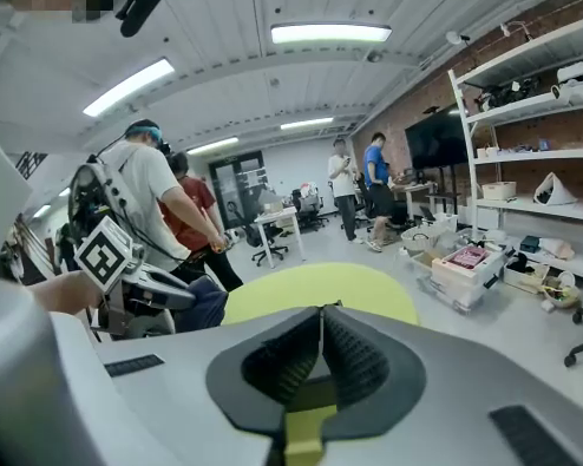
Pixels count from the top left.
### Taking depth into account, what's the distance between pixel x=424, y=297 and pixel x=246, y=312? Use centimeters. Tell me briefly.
In the real scene, pixel x=424, y=297 and pixel x=246, y=312 are separated by 144 centimetres, point to point.

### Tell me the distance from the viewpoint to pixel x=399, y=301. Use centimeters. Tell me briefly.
The depth of pixel x=399, y=301 is 36 centimetres.

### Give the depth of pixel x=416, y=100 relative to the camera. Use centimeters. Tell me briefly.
Pixel x=416, y=100 has a depth from the camera of 234 centimetres.

